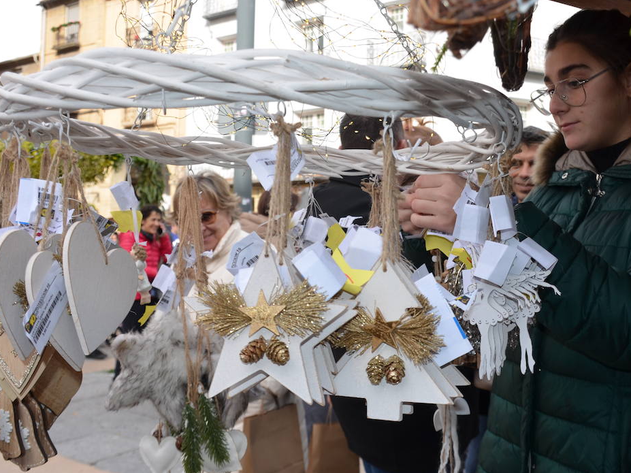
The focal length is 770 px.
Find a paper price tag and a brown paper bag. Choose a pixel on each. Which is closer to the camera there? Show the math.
Paper price tag: at (444, 322), depth ≈ 84.9 cm
Brown paper bag: at (271, 462), depth ≈ 195.2 cm
Depths: 84.9 < 195.2
Closer to the camera: paper price tag
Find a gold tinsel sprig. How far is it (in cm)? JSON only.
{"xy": [287, 319], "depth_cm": 79.3}
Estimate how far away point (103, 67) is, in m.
0.764
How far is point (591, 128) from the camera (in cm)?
115.6
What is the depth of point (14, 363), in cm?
99.0
